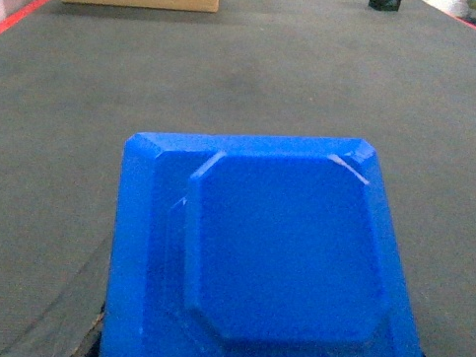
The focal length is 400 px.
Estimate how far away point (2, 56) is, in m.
0.785
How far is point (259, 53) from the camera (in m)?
0.880
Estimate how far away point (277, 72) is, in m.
0.788
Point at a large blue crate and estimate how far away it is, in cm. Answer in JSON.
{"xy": [281, 247], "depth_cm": 6.3}
